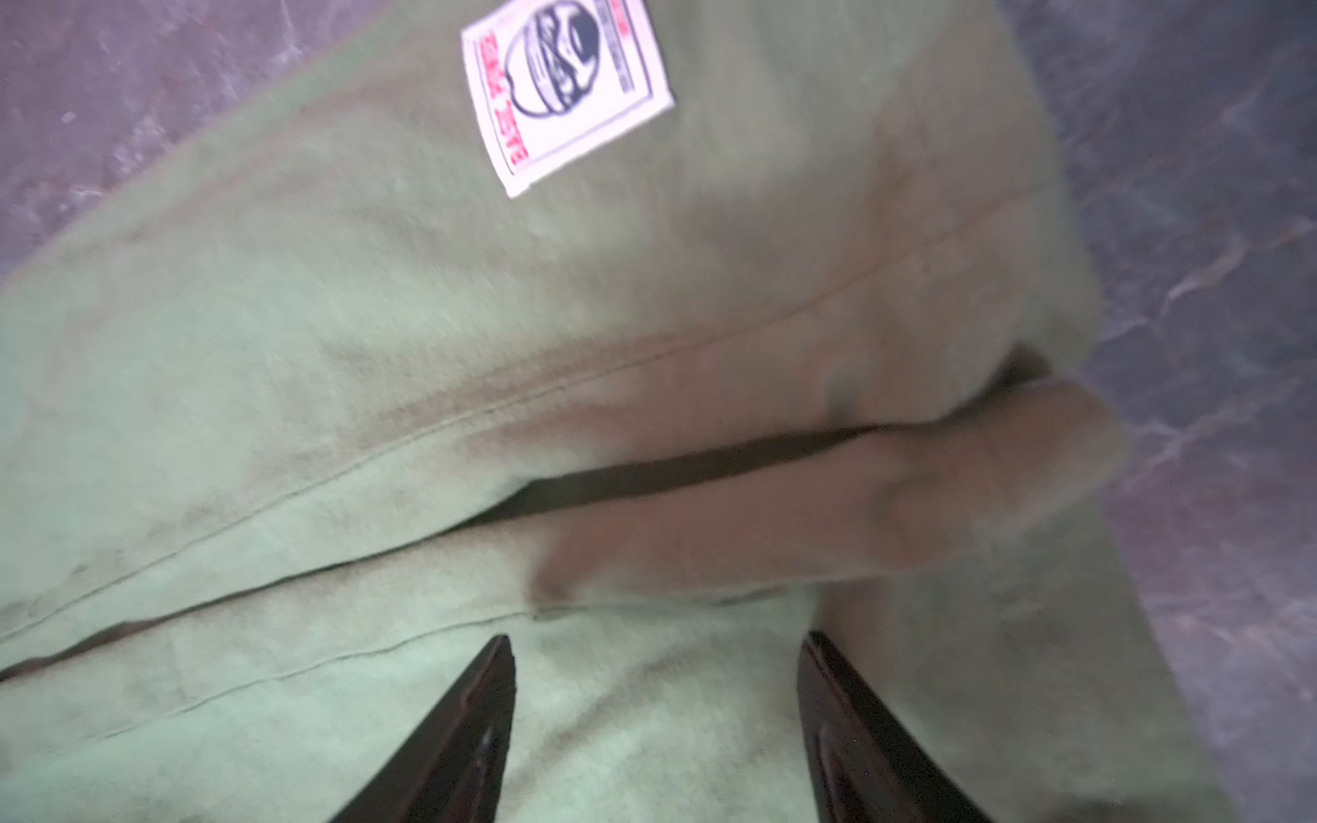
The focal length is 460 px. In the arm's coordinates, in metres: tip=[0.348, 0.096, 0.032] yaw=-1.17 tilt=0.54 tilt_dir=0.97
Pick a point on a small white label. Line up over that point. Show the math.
Small white label: pixel (564, 64)
Where the gripper would land: (666, 625)
Gap right in the picture ~ -0.017 m
Gap up in the picture ~ 0.116 m
Picture right, in the arm's axes = (cos(yaw), sin(yaw)) = (cos(-1.17), sin(-1.17)) = (0.390, -0.921)
Picture up, in the arm's axes = (-sin(yaw), cos(yaw)) = (0.921, 0.390)
Move = gap right * picture right + gap up * picture up = -0.017 * (0.390, -0.921) + 0.116 * (0.921, 0.390) = (0.100, 0.061) m
New position = tip + move = (0.348, 0.096) + (0.100, 0.061) = (0.448, 0.157) m
Length of the move = sqrt(0.100**2 + 0.061**2) = 0.117 m
Lined up already (within 0.02 m)? 0.117 >= 0.02, so no
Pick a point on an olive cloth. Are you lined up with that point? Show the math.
Olive cloth: pixel (317, 344)
Where the gripper would land: (666, 625)
Gap right in the picture ~ -0.084 m
Gap up in the picture ~ 0.064 m
Picture right, in the arm's axes = (cos(yaw), sin(yaw)) = (cos(-1.17), sin(-1.17)) = (0.390, -0.921)
Picture up, in the arm's axes = (-sin(yaw), cos(yaw)) = (0.921, 0.390)
Move = gap right * picture right + gap up * picture up = -0.084 * (0.390, -0.921) + 0.064 * (0.921, 0.390) = (0.026, 0.102) m
New position = tip + move = (0.348, 0.096) + (0.026, 0.102) = (0.374, 0.198) m
Length of the move = sqrt(0.026**2 + 0.102**2) = 0.105 m
Lined up (within 0.02 m)? 0.105 >= 0.02, so no
